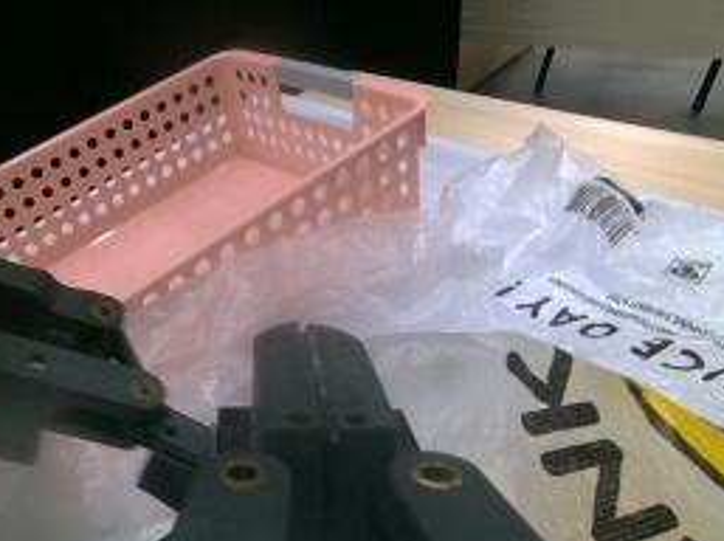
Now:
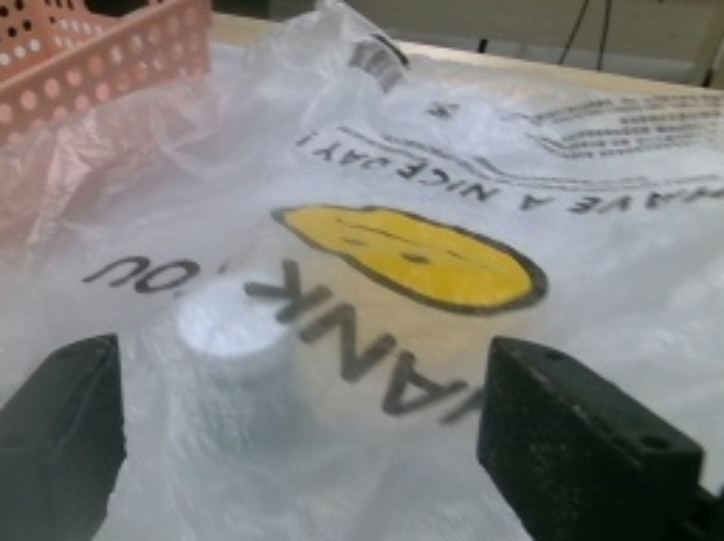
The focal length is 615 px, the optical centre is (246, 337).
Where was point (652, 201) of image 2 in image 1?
out of view
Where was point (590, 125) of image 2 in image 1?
out of view
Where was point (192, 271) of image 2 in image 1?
hidden
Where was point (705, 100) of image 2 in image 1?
out of view
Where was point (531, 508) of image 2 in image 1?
on the gripper
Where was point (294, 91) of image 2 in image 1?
[502, 231]
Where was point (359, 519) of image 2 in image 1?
out of view
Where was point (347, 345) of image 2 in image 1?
out of view
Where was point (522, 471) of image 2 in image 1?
on the gripper
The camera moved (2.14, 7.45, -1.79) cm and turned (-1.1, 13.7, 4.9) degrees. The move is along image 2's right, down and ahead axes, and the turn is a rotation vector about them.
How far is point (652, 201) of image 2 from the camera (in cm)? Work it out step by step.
In image 1: out of view, so can't triangulate
Depth by eye ≈ 26.4 cm
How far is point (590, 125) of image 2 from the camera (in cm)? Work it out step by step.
In image 1: out of view, so can't triangulate
Depth by eye ≈ 31.1 cm
